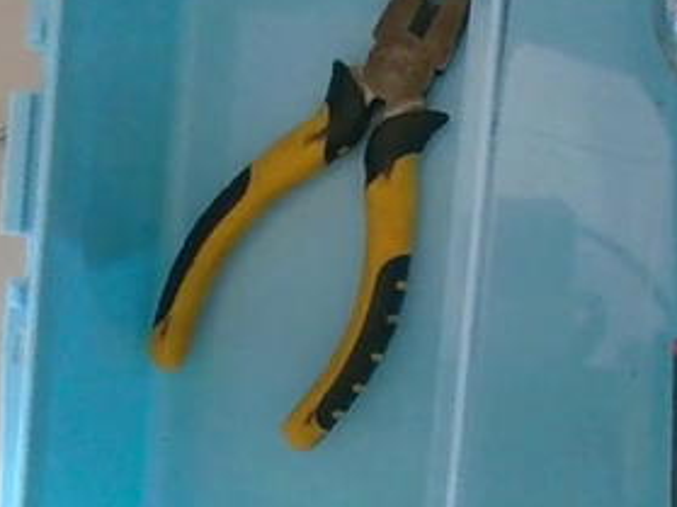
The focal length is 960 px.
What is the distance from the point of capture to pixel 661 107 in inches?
9.84

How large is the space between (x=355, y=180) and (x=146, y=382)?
80 millimetres

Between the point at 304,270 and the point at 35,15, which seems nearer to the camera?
the point at 35,15

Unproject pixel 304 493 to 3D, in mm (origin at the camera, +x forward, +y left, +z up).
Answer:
(265, 9, -67)

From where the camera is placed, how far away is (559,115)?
254mm

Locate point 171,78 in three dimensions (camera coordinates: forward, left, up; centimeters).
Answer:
(26.7, 4.6, 4.8)

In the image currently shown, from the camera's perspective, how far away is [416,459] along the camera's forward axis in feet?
0.853

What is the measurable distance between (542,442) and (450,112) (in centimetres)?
9.2

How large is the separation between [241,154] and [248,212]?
20 mm

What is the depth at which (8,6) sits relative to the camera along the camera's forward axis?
0.933 feet

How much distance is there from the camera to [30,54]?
0.283 meters

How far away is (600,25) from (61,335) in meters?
0.158

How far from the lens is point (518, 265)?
255mm

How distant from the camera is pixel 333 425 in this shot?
25.5 cm

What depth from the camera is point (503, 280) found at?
25.6cm

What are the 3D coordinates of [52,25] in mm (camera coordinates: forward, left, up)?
(206, 61, 49)

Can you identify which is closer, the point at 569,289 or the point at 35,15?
the point at 35,15

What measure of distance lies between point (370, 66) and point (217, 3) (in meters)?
0.050

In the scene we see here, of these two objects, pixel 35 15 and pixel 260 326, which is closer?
pixel 35 15

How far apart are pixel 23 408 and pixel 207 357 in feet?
0.230

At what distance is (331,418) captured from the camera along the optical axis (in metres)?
0.253
